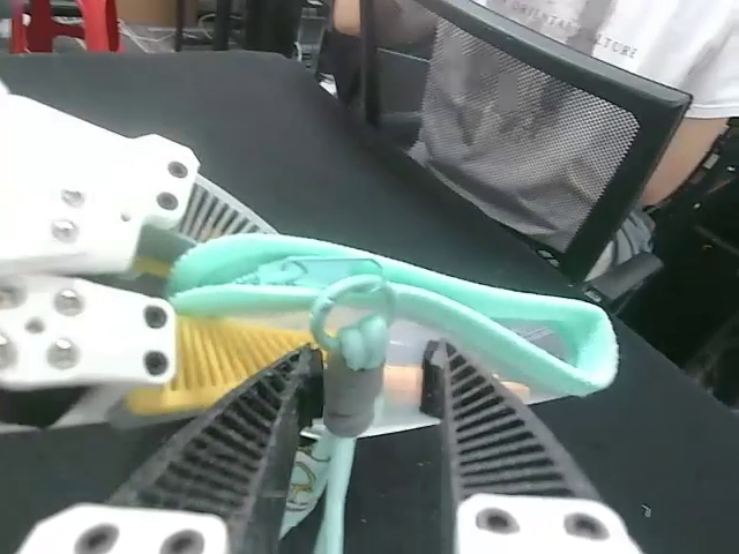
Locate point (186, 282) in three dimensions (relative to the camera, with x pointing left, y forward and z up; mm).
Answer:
(46, 136, -3)

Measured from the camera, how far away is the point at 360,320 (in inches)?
5.46

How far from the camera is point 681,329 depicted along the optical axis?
1.448 meters

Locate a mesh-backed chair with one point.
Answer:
(520,128)

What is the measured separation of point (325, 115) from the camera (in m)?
0.625

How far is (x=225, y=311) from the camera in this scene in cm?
13.3

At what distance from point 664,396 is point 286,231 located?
1.100 feet

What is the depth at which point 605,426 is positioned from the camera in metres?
0.381

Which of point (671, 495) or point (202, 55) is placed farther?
point (202, 55)

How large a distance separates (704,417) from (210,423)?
1.465ft

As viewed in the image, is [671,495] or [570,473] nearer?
[570,473]

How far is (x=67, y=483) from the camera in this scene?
0.862 ft

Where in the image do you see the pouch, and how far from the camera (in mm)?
(462, 313), 149 mm

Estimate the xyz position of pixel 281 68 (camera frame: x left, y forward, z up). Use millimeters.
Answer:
(107, 689, 265)

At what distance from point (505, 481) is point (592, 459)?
0.319m

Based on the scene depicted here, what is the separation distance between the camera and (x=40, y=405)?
112mm

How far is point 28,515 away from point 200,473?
0.739 ft

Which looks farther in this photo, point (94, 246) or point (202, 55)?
point (202, 55)

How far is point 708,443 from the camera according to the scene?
396 millimetres
